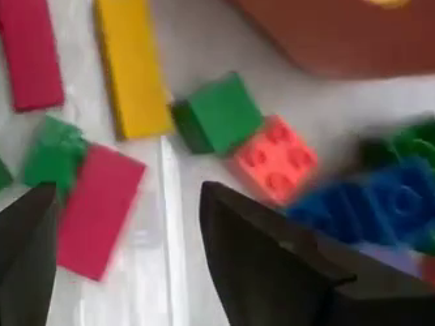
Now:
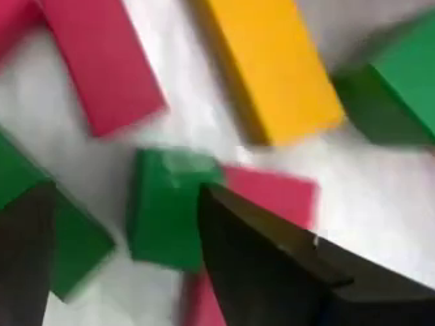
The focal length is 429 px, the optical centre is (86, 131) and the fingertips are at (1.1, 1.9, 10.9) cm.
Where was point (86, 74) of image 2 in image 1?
[18, 68]
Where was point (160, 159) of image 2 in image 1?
[54, 132]
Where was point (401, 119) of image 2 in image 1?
[200, 136]
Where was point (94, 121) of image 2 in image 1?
[17, 99]
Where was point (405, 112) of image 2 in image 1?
[202, 134]
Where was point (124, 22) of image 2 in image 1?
[48, 41]
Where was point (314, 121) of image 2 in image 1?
[150, 127]
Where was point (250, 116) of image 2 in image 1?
[116, 118]
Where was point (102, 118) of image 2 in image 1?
[22, 98]
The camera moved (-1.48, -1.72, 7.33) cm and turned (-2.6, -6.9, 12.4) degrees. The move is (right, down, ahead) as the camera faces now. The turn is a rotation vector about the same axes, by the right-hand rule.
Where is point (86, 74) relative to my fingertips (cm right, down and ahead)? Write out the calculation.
In image 1: (18, 68)
Lens distortion: small
Without the rotation = (18, 68) rotated by (2.6, 6.9, -12.4) degrees = (56, 60)
Parallax in x = 56 - 86 = -30 px
Pixels from centre = 56 - 86 = -30 px
Depth = (focal length * move right - pixels from centre * move ahead) / parallax = (429 * (-1.48) - (-30) * 7.33) / (-30) = (-634.92 - (-219.9)) / (-30) = -415.02 / (-30) = 13.8 cm
Right of the camera = (x - centre x) * depth / focal length = (86 - 86) * 13.8 / 429 = 0.0 cm
Down from the camera = (y - centre y) * depth / focal length = (74 - 131) * 13.8 / 429 = -1.8 cm
Offset = (right, down, depth) - fingertips = (0.0, -1.8, 13.8) - (1.1, 1.9, 10.9) = (-1.1, -3.7, 2.9) cm
Between the fingers? no
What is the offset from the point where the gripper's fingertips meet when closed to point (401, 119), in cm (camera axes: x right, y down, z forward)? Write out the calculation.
In image 1: (200, 136)
Lens distortion: small
Without the rotation = (200, 136) rotated by (2.6, 6.9, -12.4) degrees = (253, 85)
Parallax in x = 253 - 401 = -148 px
Pixels from centre = 253 - 86 = 167 px
Depth = (focal length * move right - pixels from centre * move ahead) / parallax = (429 * (-1.48) - 167 * 7.33) / (-148) = (-634.92 - 1224.11) / (-148) = -1859.03 / (-148) = 12.6 cm
Right of the camera ~ 9.4 cm
Down from the camera ~ -0.4 cm
Offset = (right, down, depth) - fingertips = (9.4, -0.4, 12.6) - (1.1, 1.9, 10.9) = (8.3, -2.3, 1.7) cm
Between the fingers? no
